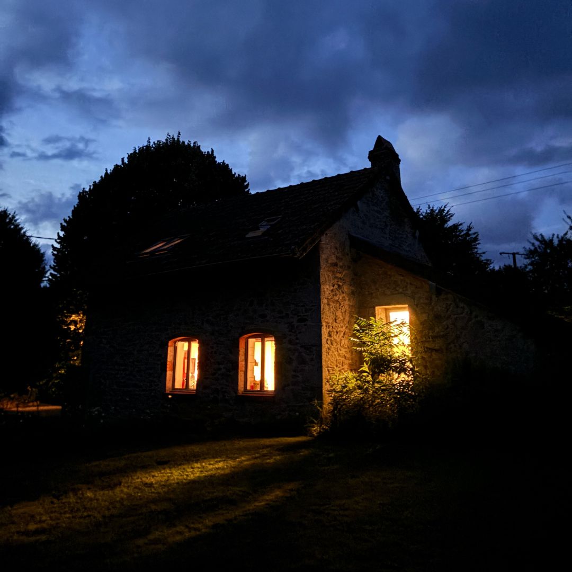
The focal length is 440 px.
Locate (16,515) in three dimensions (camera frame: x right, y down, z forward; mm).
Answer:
(-2719, 2313, 4473)

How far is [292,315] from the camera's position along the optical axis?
372 inches

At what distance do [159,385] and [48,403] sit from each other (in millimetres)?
11033

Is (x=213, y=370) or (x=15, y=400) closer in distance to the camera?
(x=213, y=370)

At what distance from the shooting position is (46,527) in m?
4.08

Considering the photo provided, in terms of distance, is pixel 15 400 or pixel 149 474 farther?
pixel 15 400

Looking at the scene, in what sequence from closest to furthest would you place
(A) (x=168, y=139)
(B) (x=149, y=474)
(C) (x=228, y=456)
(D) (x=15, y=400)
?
(B) (x=149, y=474)
(C) (x=228, y=456)
(D) (x=15, y=400)
(A) (x=168, y=139)

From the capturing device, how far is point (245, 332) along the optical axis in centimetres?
991

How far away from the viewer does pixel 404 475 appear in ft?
17.7

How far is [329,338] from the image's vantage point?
9414mm

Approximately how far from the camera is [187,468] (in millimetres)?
6312

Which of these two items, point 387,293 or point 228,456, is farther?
point 387,293

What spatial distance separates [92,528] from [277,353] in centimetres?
574

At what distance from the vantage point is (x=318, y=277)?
9.38m

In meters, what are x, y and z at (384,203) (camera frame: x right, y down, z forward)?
(2.78, -2.33, 12.48)

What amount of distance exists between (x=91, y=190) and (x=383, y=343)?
663 inches

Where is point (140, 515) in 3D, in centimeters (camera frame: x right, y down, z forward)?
(-142, 224, 433)

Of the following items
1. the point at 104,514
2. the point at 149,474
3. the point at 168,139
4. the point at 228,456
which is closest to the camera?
the point at 104,514

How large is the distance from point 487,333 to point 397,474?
4319mm

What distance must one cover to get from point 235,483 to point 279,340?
14.2ft

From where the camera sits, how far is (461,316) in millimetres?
9016

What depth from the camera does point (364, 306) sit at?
1063 cm

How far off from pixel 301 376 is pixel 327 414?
913 millimetres
